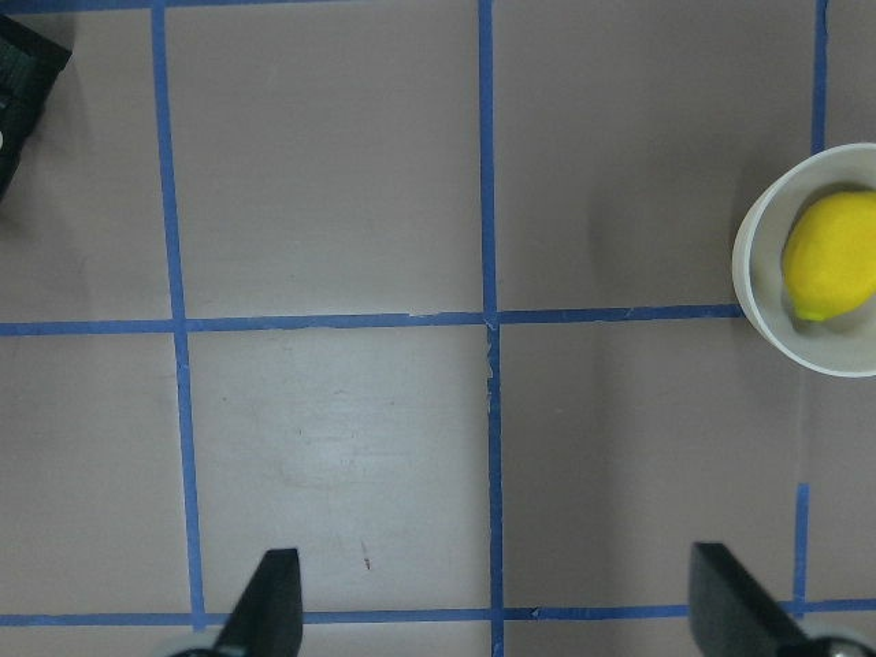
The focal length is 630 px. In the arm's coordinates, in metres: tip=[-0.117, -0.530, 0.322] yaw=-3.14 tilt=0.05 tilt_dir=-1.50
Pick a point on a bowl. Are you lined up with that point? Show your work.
Bowl: at (838, 348)
Going straight down, the gripper lands at: (463, 378)
Error right in the image ≈ 0.269 m
Error up in the image ≈ 0.022 m
Image right, in the arm's axes = (cos(yaw), sin(yaw)) = (cos(-3.14), sin(-3.14)) = (-1.000, -0.002)
Image up, in the arm's axes = (-sin(yaw), cos(yaw)) = (0.002, -1.000)
Move = error right * image right + error up * image up = 0.269 * (-1.000, -0.002) + 0.022 * (0.002, -1.000) = (-0.269, -0.023) m
New position = tip + move = (-0.117, -0.530) + (-0.269, -0.023) = (-0.386, -0.553) m
Length of the move = sqrt((-0.269)^2 + (-0.023)^2) = 0.270 m
Lined up (within 0.02 m)? 0.270 >= 0.02, so no
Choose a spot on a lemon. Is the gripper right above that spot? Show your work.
Lemon: at (828, 259)
Going straight down, the gripper lands at: (463, 378)
Error right in the image ≈ 0.244 m
Error up in the image ≈ 0.085 m
Image right, in the arm's axes = (cos(yaw), sin(yaw)) = (cos(-3.14), sin(-3.14)) = (-1.000, -0.002)
Image up, in the arm's axes = (-sin(yaw), cos(yaw)) = (0.002, -1.000)
Move = error right * image right + error up * image up = 0.244 * (-1.000, -0.002) + 0.085 * (0.002, -1.000) = (-0.244, -0.085) m
New position = tip + move = (-0.117, -0.530) + (-0.244, -0.085) = (-0.361, -0.615) m
Length of the move = sqrt((-0.244)^2 + (-0.085)^2) = 0.258 m
Lined up (within 0.02 m)? 0.258 >= 0.02, so no
